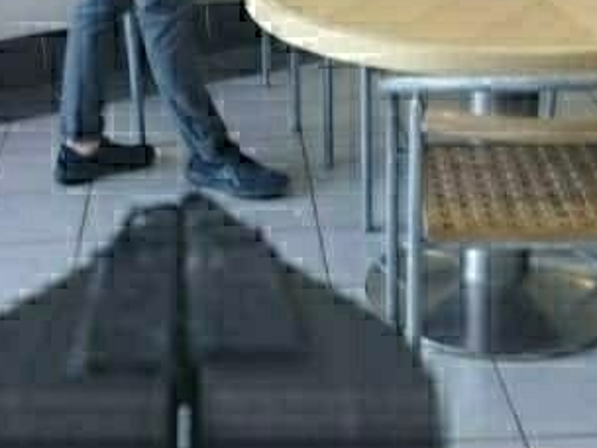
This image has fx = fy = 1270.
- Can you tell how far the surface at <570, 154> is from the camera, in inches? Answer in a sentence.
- Seen from the camera, the surface at <570, 154> lies at a depth of 82.7 in.
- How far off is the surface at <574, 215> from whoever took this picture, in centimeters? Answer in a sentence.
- The estimated depth of the surface at <574, 215> from the camera is 193.1 cm.
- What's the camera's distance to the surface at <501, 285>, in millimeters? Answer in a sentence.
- The surface at <501, 285> appears at a camera distance of 2364 mm.
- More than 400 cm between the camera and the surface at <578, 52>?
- no
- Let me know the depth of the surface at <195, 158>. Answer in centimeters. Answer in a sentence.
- The camera sees the surface at <195, 158> at a depth of 279.5 cm.
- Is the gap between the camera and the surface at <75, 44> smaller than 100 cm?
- no
